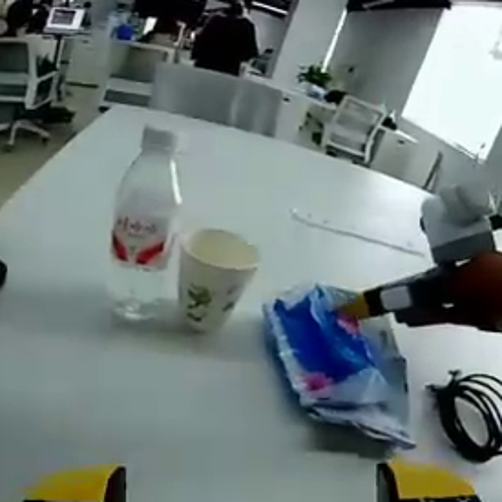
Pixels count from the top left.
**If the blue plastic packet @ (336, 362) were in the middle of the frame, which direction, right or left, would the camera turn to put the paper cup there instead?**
left

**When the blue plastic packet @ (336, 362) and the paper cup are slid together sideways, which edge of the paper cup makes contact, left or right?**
right

